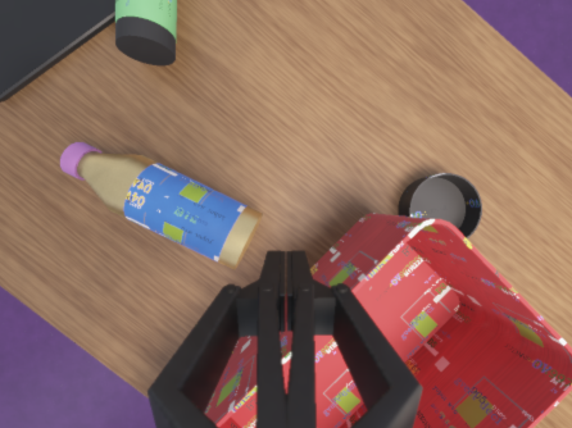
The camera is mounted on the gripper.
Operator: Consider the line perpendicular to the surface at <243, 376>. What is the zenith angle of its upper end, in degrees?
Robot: 90°
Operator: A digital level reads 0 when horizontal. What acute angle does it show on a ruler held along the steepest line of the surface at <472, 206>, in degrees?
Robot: 88°
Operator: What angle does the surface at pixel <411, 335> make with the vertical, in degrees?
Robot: 90°
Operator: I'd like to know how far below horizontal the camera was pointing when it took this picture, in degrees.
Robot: 88°
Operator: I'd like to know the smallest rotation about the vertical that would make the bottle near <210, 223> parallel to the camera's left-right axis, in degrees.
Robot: 26°
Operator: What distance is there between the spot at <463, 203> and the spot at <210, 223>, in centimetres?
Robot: 23.8cm
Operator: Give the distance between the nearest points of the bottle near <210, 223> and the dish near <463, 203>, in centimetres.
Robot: 13.2cm
